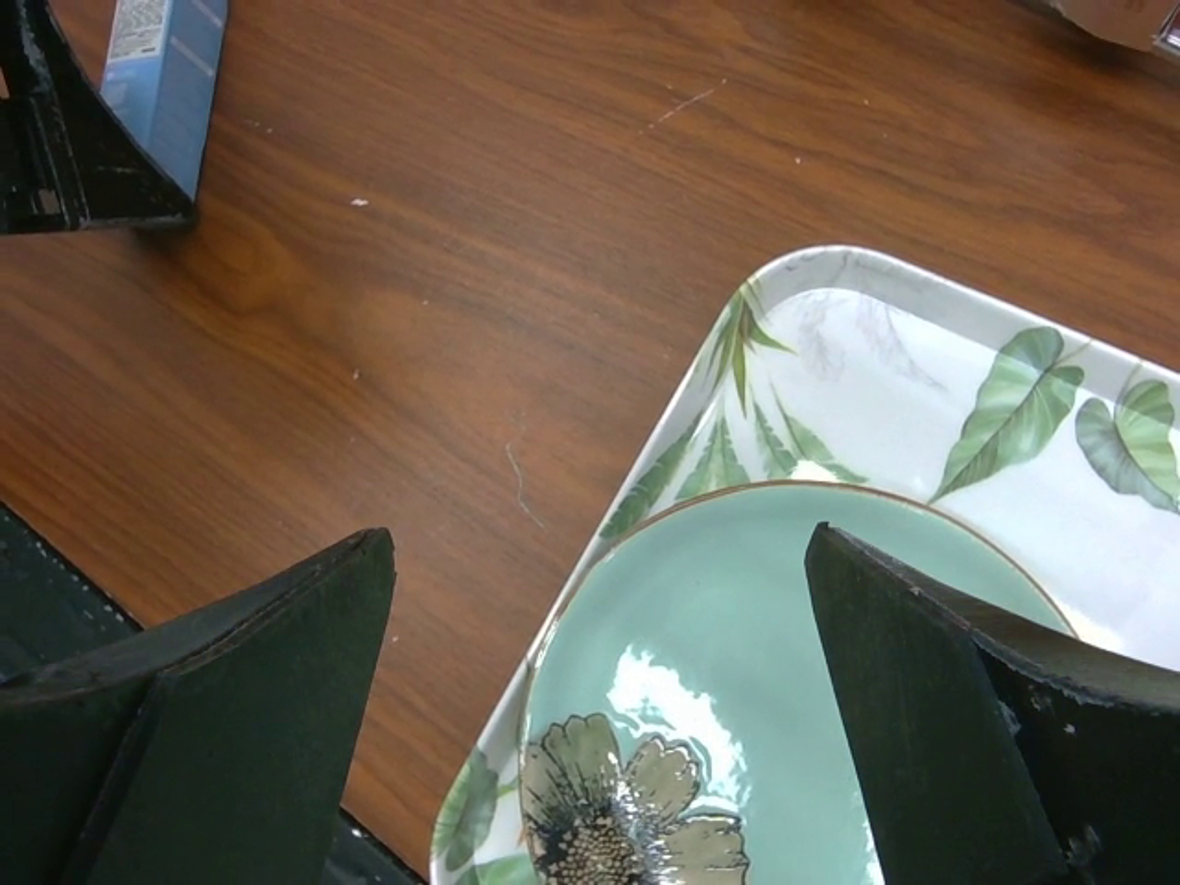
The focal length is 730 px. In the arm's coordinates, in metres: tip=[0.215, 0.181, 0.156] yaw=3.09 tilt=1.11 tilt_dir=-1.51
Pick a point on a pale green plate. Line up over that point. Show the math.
Pale green plate: pixel (697, 760)
Going straight down, the gripper lands at: (679, 572)
Error right in the image ≈ 0.003 m
Error up in the image ≈ -0.067 m
Image right, in the arm's axes = (cos(yaw), sin(yaw)) = (cos(3.09), sin(3.09)) = (-0.999, 0.052)
Image up, in the arm's axes = (-sin(yaw), cos(yaw)) = (-0.052, -0.999)
Move = error right × image right + error up × image up = 0.003 × (-0.999, 0.052) + (-0.067) × (-0.052, -0.999) = (0.000, 0.067) m
Goal = tip + move = (0.215, 0.181) + (0.000, 0.067) = (0.215, 0.248) m
Length of the move = √(0.000² + 0.067²) = 0.067 m
Lined up before the move (within 0.02 m)? 0.067 ≥ 0.02, so no
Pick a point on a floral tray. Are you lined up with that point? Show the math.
Floral tray: pixel (850, 367)
Going straight down, the gripper lands at: (679, 572)
Error right in the image ≈ 0.067 m
Error up in the image ≈ 0.079 m
Image right, in the arm's axes = (cos(yaw), sin(yaw)) = (cos(3.09), sin(3.09)) = (-0.999, 0.052)
Image up, in the arm's axes = (-sin(yaw), cos(yaw)) = (-0.052, -0.999)
Move = error right × image right + error up × image up = 0.067 × (-0.999, 0.052) + 0.079 × (-0.052, -0.999) = (-0.071, -0.075) m
Goal = tip + move = (0.215, 0.181) + (-0.071, -0.075) = (0.144, 0.106) m
Length of the move = √((-0.071)² + (-0.075)²) = 0.103 m
Lined up (within 0.02 m)? 0.103 ≥ 0.02, so no
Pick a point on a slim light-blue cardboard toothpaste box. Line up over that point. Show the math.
Slim light-blue cardboard toothpaste box: pixel (166, 41)
Going straight down, the gripper lands at: (679, 572)
Error right in the image ≈ -0.248 m
Error up in the image ≈ 0.266 m
Image right, in the arm's axes = (cos(yaw), sin(yaw)) = (cos(3.09), sin(3.09)) = (-0.999, 0.052)
Image up, in the arm's axes = (-sin(yaw), cos(yaw)) = (-0.052, -0.999)
Move = error right × image right + error up × image up = -0.248 × (-0.999, 0.052) + 0.266 × (-0.052, -0.999) = (0.234, -0.279) m
Goal = tip + move = (0.215, 0.181) + (0.234, -0.279) = (0.449, -0.098) m
Length of the move = √(0.234² + (-0.279)²) = 0.364 m
Lined up before the move (within 0.02 m)? 0.364 ≥ 0.02, so no
